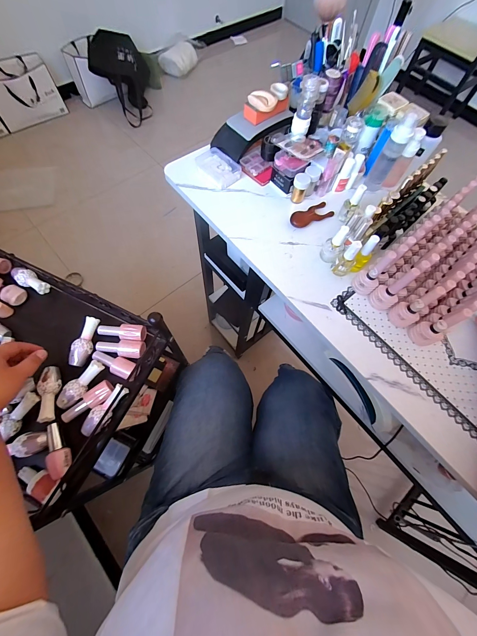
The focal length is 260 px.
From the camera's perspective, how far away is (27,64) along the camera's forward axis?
4.990ft

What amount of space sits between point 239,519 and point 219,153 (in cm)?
64.1

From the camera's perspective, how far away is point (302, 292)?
45.3cm

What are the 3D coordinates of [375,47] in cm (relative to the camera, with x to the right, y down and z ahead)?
(24.4, -48.0, 46.5)

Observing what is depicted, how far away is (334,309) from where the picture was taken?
441 millimetres

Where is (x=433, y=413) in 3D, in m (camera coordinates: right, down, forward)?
(0.289, 0.141, 0.386)

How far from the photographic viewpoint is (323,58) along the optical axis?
1.751 ft

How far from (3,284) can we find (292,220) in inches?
23.53

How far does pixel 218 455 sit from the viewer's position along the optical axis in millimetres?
505

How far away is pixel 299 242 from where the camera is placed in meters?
0.493

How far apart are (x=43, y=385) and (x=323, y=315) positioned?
1.593 feet

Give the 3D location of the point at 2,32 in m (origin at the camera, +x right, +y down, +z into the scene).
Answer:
(-1.287, -1.552, 1.422)

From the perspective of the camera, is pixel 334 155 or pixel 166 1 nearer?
pixel 334 155

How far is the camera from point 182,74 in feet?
6.178

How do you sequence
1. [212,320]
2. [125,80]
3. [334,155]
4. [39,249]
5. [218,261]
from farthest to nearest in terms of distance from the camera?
1. [125,80]
2. [39,249]
3. [212,320]
4. [218,261]
5. [334,155]

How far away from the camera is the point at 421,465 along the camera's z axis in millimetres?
484

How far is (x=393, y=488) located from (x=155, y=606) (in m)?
1.198

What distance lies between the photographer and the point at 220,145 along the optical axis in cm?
55.2

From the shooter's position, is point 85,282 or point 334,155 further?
point 85,282

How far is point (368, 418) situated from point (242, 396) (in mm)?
277

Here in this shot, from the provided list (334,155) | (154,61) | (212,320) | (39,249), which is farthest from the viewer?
(154,61)

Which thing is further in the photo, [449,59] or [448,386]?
[449,59]

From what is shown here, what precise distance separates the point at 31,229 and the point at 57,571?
144.4 centimetres
